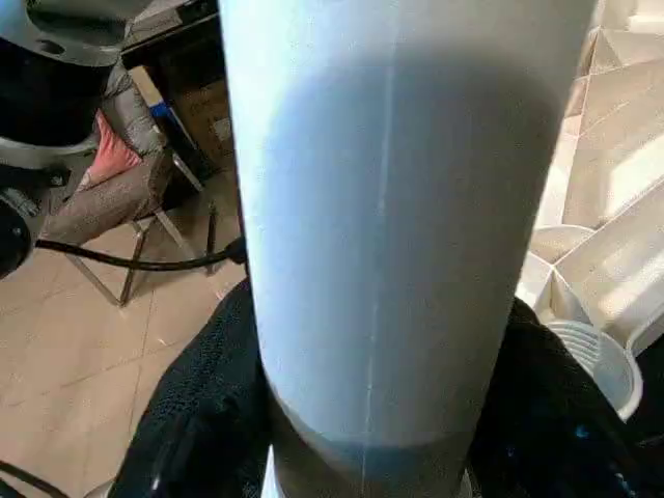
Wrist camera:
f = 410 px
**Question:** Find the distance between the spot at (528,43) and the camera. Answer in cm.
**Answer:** Roughly 4.2 cm.

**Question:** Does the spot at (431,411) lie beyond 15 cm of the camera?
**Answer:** No.

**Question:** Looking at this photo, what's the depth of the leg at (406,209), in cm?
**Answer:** Roughly 4.9 cm.

